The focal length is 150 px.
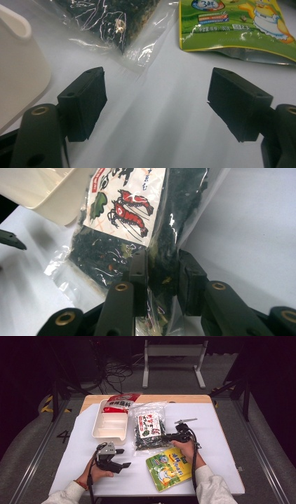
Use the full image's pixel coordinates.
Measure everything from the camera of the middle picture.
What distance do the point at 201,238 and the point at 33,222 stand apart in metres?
0.321

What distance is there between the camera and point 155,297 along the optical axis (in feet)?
0.278

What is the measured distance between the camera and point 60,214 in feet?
0.706

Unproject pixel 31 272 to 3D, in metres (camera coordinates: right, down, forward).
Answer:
(-0.171, 0.030, 0.222)

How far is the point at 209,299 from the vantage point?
0.201ft

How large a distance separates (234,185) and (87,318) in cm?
16.1

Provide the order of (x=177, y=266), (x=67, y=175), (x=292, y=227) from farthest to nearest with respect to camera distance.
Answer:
(x=67, y=175), (x=292, y=227), (x=177, y=266)

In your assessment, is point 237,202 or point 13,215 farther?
point 13,215

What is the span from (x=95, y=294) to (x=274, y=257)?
153 millimetres

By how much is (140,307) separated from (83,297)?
110 millimetres

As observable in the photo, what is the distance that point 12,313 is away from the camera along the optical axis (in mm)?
198

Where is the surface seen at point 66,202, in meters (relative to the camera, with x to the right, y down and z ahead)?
(-0.112, -0.069, 0.209)

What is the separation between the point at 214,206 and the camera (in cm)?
14.0

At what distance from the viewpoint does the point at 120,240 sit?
114 mm

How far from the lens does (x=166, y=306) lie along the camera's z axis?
0.082m

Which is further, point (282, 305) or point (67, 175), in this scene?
point (67, 175)

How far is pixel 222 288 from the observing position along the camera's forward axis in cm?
6.5
